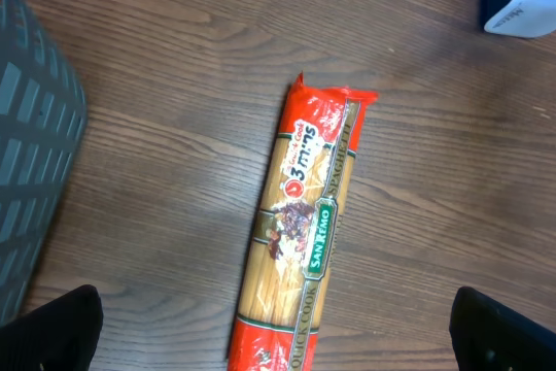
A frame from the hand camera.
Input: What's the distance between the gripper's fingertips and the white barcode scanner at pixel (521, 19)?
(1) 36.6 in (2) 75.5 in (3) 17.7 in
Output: (3) 17.7 in
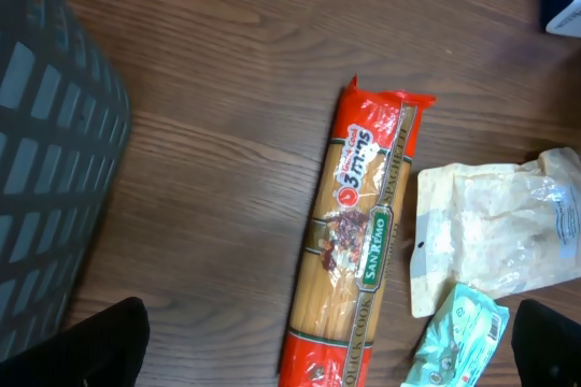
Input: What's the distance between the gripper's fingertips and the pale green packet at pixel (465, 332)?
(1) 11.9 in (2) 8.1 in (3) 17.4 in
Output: (1) 11.9 in
